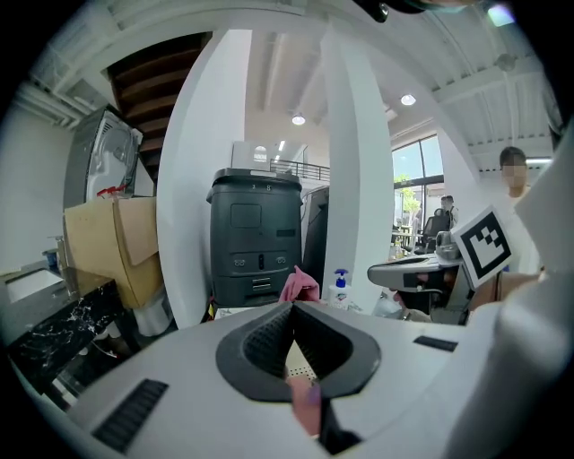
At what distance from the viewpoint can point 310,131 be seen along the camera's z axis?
4394 mm

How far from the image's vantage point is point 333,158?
2.033 ft

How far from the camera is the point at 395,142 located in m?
4.219

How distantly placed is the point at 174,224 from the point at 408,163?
7130mm

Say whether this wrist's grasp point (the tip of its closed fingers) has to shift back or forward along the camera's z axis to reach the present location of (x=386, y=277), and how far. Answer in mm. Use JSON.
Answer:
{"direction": "forward", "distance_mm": 46}

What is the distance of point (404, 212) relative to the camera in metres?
4.598

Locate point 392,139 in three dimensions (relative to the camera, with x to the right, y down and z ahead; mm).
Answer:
(4272, -3881, 4152)

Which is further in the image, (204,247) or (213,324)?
(204,247)

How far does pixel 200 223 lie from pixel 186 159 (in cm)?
42.3

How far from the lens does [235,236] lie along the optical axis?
672mm

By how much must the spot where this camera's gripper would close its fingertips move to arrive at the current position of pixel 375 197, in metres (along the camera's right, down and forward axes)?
(0.330, -0.191, 0.364)

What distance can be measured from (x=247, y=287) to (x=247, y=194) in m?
0.509

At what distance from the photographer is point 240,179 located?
63.1cm

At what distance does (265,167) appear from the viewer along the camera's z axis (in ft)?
5.982

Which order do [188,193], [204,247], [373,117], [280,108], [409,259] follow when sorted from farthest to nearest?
1. [280,108]
2. [204,247]
3. [188,193]
4. [373,117]
5. [409,259]

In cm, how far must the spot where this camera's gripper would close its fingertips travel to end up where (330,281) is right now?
62.0

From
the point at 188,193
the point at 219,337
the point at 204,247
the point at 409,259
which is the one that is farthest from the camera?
the point at 204,247

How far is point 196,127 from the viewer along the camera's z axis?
0.590 metres

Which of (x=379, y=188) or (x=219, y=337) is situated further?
(x=379, y=188)

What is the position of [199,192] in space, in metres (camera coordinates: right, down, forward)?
(-0.596, -0.268, 0.784)

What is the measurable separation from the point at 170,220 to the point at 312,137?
5.517 metres

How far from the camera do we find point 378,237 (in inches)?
19.63

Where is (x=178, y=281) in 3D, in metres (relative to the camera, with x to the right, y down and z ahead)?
(-0.550, 0.240, 0.537)

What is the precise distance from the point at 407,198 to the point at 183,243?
6.775 metres

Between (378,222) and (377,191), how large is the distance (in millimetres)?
126

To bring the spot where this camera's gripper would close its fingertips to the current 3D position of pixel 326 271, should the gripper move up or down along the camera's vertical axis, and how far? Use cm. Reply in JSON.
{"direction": "down", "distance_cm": 16.0}

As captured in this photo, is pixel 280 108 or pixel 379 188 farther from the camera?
pixel 280 108
